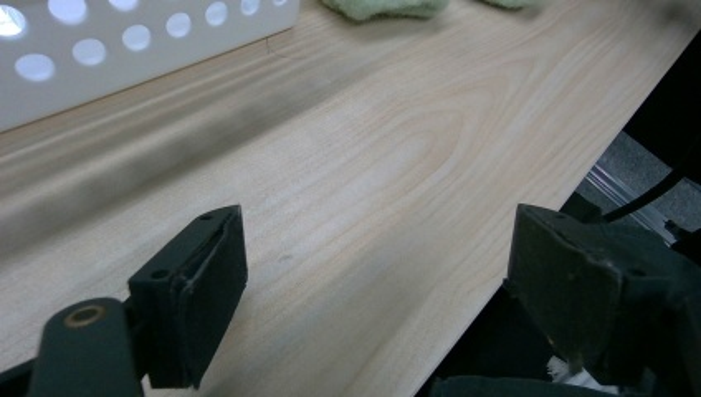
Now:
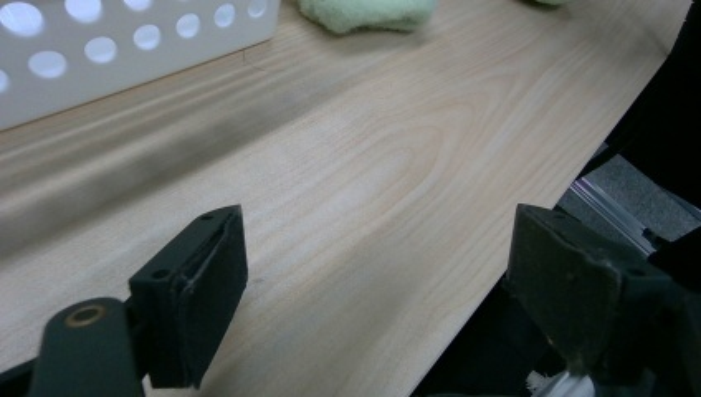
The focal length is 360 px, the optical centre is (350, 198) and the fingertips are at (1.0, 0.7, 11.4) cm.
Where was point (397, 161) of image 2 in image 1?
[419, 143]
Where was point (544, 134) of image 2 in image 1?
[565, 117]
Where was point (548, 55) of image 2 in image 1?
[568, 38]
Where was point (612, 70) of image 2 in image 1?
[635, 52]
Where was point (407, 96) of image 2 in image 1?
[427, 81]
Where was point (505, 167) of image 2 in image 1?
[526, 149]
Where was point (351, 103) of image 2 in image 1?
[372, 88]
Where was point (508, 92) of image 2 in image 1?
[528, 75]
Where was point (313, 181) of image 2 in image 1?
[338, 162]
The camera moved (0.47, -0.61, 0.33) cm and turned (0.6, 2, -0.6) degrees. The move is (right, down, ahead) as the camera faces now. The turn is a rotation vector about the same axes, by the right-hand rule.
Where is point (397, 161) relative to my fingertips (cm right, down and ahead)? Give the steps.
Same point in image 1: (419, 143)
Lens distortion: small
Without the rotation = (419, 143) rotated by (-0.6, -2, 0.6) degrees = (407, 148)
Shift in y = 148 - 161 = -13 px
Pixels from centre = 148 - 198 = -50 px
Depth = (focal length * move down - pixels from centre * move ahead) / shift = (360 * (-0.61) - (-50) * 0.33) / (-13) = (-219.6 - (-16.5)) / (-13) = -203.1 / (-13) = 15.6 cm
Right of the camera = (x - centre x) * depth / focal length = (397 - 350) * 15.6 / 360 = 2.0 cm
Down from the camera = (y - centre y) * depth / focal length = (161 - 198) * 15.6 / 360 = -1.6 cm
From the fingertips = (right, down, depth) - fingertips = (2.0, -1.6, 15.6) - (1.0, 0.7, 11.4) = (1.0, -2.3, 4.2) cm
Between the fingers? no
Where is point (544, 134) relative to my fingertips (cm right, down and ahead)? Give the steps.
Same point in image 1: (565, 117)
Lens distortion: small
Without the rotation = (565, 117) rotated by (-0.6, -2, 0.6) degrees = (549, 125)
Shift in y = 125 - 134 = -9 px, too small to triangulate
Depth: about 19.3 cm
Right of the camera = (x - centre x) * depth / focal length = (544 - 350) * 19.3 / 360 = 10.4 cm
Down from the camera = (y - centre y) * depth / focal length = (134 - 198) * 19.3 / 360 = -3.4 cm
From the fingertips = (right, down, depth) - fingertips = (10.4, -3.4, 19.3) - (1.0, 0.7, 11.4) = (9.4, -4.1, 7.9) cm
Between the fingers? no
